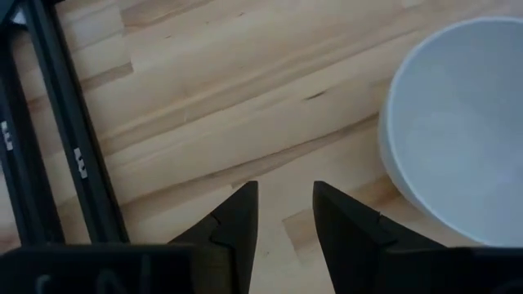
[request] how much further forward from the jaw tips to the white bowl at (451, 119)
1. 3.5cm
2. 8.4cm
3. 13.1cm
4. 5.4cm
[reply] 3. 13.1cm
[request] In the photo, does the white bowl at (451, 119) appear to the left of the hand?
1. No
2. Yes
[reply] 1. No
